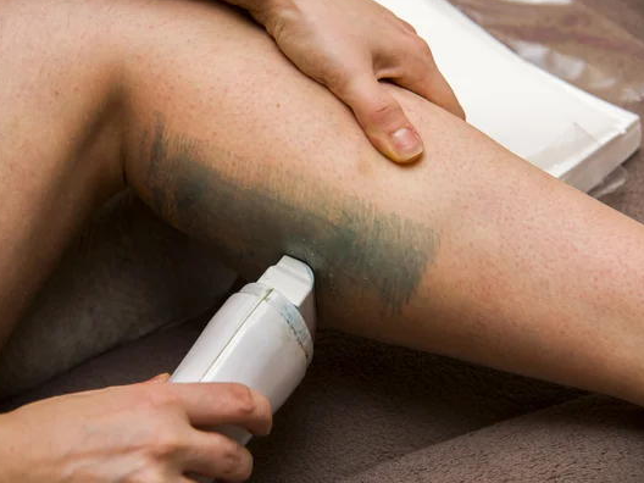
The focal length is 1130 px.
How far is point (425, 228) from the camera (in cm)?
65.6
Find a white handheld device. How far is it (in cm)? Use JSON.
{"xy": [259, 337], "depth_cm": 63.0}
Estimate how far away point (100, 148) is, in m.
0.709
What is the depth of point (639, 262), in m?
0.644
